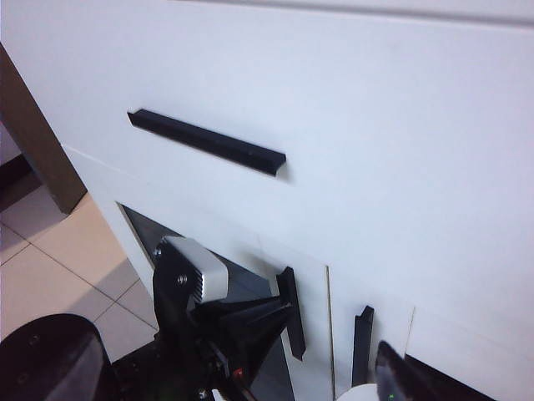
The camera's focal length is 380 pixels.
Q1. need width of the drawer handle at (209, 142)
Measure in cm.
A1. about 1.6 centimetres

